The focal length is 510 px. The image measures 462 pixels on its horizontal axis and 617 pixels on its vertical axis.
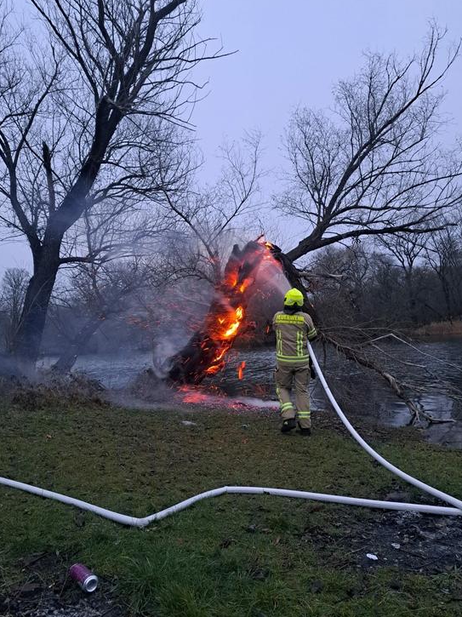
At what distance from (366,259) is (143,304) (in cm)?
594

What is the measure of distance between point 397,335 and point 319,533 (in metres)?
6.56

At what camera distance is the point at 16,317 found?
33.1 ft

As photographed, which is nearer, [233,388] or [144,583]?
[144,583]

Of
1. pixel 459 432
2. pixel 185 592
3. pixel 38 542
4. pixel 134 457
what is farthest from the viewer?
pixel 459 432

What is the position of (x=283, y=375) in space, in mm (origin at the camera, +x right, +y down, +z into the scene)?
(707, 901, 6853)

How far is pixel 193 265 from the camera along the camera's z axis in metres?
11.8

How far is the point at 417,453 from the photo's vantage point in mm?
5784

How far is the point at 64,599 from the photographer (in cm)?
247

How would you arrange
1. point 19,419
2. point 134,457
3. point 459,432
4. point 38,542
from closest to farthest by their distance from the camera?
point 38,542
point 134,457
point 19,419
point 459,432

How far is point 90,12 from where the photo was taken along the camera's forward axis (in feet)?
28.9

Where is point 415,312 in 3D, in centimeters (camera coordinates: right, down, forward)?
(1140, 26, 3155)

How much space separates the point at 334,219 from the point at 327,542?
947cm

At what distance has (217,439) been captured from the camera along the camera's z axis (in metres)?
5.89

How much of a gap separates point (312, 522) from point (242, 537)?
58cm

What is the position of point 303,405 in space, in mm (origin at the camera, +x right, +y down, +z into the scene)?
(927, 1244, 6557)

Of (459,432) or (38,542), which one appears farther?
(459,432)

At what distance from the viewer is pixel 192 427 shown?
6520 mm

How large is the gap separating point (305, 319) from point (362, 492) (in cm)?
292

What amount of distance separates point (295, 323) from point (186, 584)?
14.9 ft

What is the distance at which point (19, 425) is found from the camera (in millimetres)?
5849

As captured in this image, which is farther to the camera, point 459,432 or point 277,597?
point 459,432

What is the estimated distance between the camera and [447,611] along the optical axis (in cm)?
238
